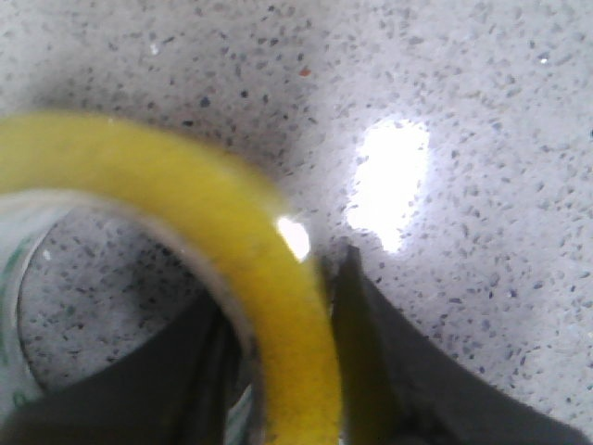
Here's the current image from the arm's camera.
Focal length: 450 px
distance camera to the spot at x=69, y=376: 14 cm
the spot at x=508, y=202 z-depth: 13 cm
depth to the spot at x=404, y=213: 13 cm
